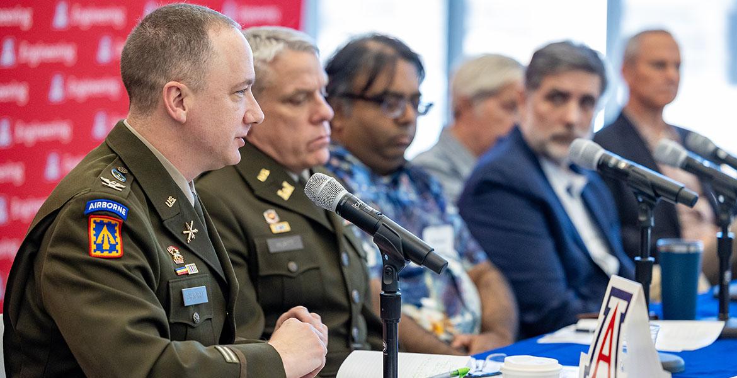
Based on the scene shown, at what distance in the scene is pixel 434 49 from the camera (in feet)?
51.3

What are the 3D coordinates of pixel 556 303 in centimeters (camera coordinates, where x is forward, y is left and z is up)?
(659, -71, -43)

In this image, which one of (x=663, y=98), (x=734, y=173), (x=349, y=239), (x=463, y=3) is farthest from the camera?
(x=463, y=3)

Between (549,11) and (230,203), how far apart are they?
10.9 meters

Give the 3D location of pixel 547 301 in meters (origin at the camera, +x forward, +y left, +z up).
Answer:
(6.63, -0.68, -0.43)

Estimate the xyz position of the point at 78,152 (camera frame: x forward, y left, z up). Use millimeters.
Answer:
(7418, 1237, 157)

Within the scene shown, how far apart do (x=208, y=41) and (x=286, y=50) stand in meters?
1.56

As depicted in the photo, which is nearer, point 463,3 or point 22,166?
point 22,166

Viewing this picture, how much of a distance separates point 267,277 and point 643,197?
98 centimetres

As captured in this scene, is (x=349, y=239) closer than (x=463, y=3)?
Yes

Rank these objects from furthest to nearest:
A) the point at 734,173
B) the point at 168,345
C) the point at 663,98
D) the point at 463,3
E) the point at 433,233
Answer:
the point at 463,3 → the point at 734,173 → the point at 663,98 → the point at 433,233 → the point at 168,345

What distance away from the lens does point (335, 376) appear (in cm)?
440

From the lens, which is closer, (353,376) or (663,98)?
(353,376)

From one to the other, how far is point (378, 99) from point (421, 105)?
312 millimetres

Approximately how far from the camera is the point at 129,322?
9.52 ft

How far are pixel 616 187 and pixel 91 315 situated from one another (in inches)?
218

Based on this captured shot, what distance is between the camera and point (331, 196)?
3.29 metres

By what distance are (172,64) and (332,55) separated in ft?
9.70

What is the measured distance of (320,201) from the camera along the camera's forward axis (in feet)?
10.9

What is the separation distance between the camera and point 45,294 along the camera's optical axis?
2.95 m

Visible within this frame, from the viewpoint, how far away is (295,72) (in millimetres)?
4937

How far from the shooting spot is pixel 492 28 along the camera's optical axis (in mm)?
15484

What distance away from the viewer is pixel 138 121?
344 centimetres
